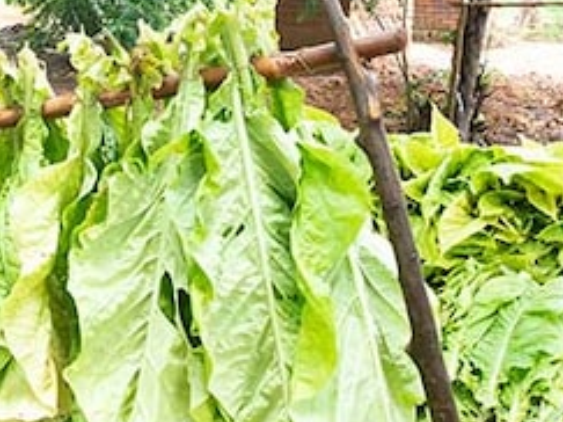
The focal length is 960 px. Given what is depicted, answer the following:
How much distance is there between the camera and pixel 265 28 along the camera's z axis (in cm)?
118

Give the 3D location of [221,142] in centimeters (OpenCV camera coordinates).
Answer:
(-7, -8, 113)

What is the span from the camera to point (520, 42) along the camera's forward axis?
53.0 ft

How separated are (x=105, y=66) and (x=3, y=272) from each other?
0.96 ft

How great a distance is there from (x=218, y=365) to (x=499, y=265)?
2.71 metres

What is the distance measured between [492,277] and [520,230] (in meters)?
0.24

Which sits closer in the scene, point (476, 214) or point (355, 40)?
point (355, 40)

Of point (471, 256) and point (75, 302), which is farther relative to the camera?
point (471, 256)

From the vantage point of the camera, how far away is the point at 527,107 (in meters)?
9.59

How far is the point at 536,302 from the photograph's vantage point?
342 centimetres

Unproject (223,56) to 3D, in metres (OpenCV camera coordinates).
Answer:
(-0.07, -0.19, 1.17)

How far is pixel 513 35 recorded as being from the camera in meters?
16.9

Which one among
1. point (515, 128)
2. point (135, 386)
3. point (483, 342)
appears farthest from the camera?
point (515, 128)

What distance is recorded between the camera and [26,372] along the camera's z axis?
42.0 inches

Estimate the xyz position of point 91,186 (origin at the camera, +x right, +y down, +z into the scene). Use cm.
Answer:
(-24, -3, 118)

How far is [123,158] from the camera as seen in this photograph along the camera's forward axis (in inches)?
45.8

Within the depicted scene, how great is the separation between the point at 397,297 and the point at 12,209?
0.47 metres

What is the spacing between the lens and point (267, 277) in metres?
1.08

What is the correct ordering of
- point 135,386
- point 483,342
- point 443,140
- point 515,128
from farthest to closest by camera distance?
point 515,128 > point 443,140 > point 483,342 > point 135,386

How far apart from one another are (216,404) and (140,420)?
0.28ft

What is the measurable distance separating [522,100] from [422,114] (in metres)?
2.05

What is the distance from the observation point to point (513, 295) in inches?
136

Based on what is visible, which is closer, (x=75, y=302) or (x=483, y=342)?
(x=75, y=302)
